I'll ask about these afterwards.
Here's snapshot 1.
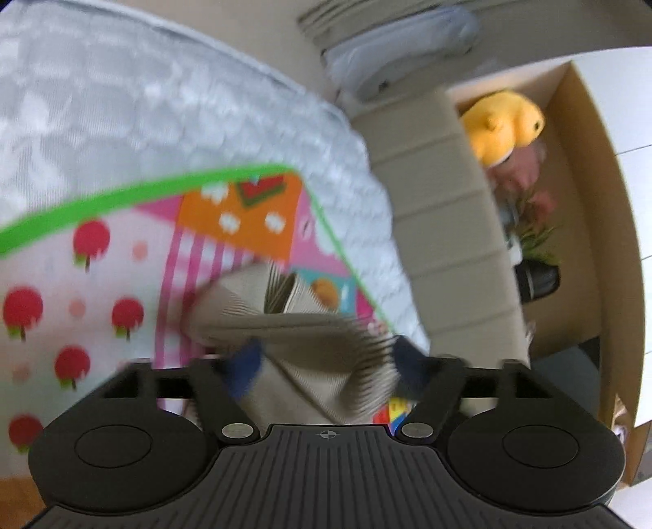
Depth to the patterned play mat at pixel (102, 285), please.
16.8 cm

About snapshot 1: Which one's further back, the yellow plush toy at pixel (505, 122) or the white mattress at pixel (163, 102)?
the yellow plush toy

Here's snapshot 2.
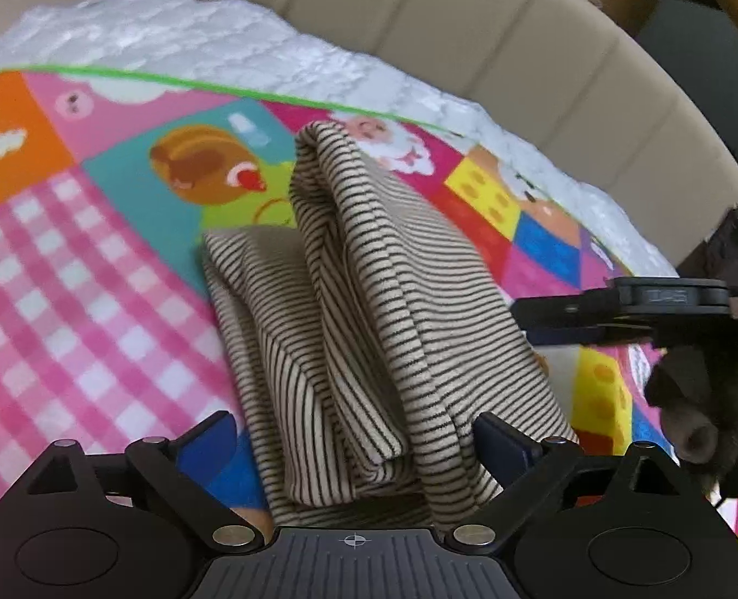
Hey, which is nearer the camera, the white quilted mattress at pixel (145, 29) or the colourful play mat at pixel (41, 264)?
the colourful play mat

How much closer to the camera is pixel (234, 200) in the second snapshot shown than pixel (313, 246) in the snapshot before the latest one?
16.3 cm

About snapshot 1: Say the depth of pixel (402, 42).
117.4 cm

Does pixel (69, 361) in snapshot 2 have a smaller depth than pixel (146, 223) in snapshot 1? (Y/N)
Y

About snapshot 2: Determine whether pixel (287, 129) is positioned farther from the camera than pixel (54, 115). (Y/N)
Y

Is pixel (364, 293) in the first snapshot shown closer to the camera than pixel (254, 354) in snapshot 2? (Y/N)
N

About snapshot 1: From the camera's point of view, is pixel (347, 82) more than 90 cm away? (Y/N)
Y

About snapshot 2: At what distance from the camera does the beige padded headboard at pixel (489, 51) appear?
63.3 cm

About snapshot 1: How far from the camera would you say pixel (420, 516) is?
3.8 cm

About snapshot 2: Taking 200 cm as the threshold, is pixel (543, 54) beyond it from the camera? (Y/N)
N

